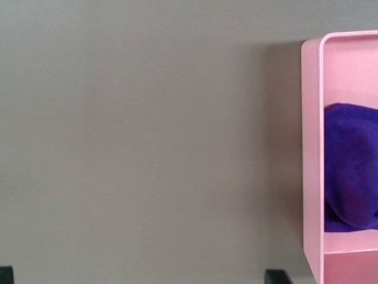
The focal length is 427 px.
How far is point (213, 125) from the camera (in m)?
0.566
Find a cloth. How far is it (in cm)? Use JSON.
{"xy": [367, 166], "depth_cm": 51.4}
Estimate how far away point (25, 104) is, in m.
0.561
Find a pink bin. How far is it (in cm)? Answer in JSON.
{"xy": [311, 144], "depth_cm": 51.6}
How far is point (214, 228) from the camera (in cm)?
59.6
